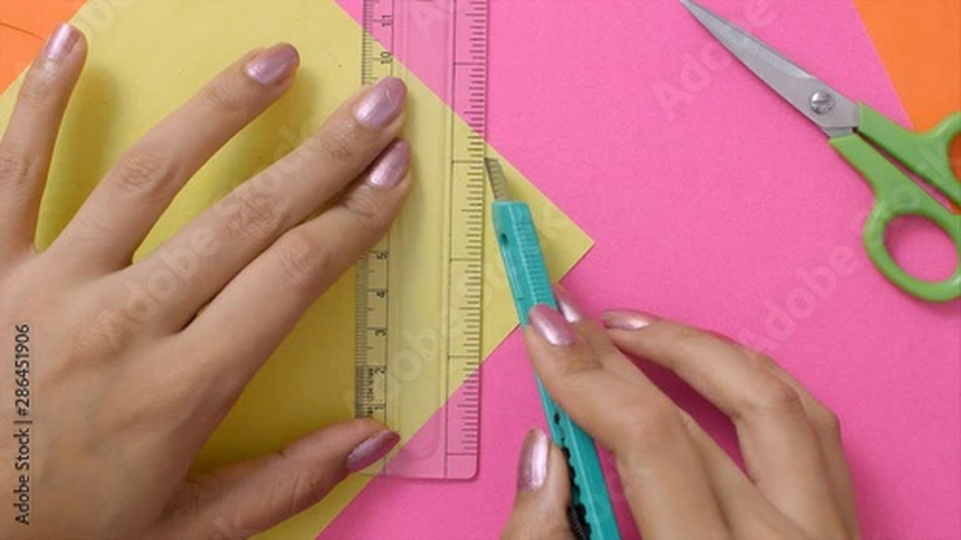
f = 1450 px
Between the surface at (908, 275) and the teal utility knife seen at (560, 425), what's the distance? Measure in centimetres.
11.2

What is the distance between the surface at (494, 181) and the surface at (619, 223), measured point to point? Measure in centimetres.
3.9

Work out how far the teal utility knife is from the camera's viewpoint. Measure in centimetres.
36.7

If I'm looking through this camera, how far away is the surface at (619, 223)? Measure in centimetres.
40.9

